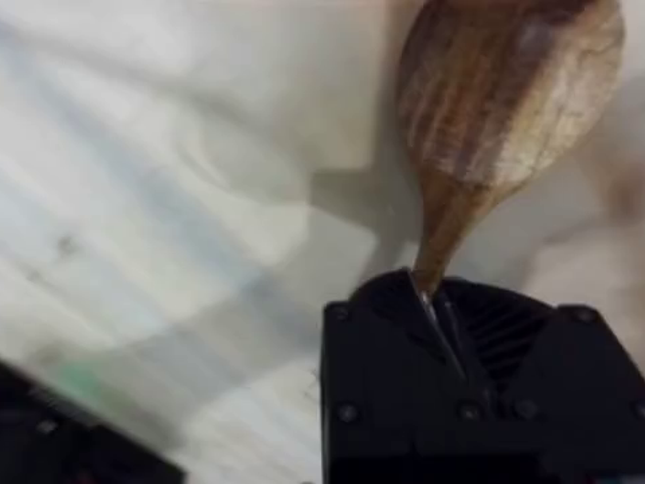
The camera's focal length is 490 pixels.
Guess how far the point at x=317, y=308 is from the lens.
9.7 in

So how far is the point at x=136, y=405 from the point at x=30, y=152?
6.2 in

What's the range from the camera to the point at x=30, y=152?
7.6 in

What distance separates the point at x=317, y=308 from the point at x=292, y=34?
5.1 in

Distance of the point at x=363, y=218 from the lens?
8.5 in

Depth of the point at x=136, y=405 from the viewer?
11.1 in

